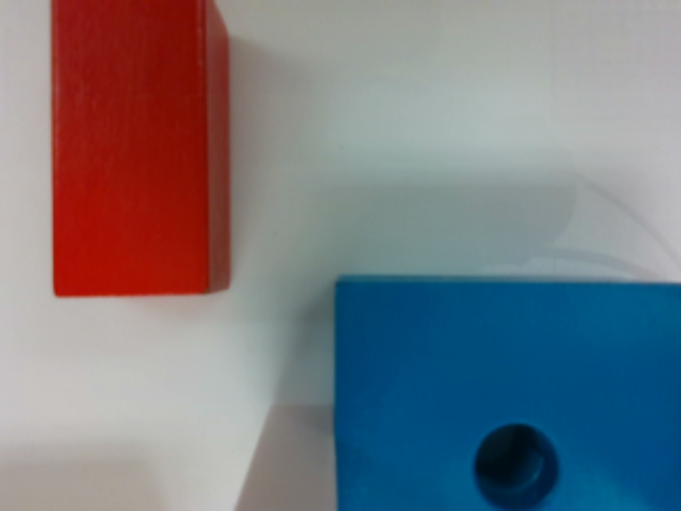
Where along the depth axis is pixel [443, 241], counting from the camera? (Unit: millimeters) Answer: About 150 millimeters.
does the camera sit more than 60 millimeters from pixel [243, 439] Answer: Yes.
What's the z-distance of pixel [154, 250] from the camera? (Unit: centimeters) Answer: About 12.2 centimeters.
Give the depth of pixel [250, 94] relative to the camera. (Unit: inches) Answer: About 5.9 inches.
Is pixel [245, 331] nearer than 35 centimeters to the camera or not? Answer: Yes.
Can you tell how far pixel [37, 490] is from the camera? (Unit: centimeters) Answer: About 14.8 centimeters.
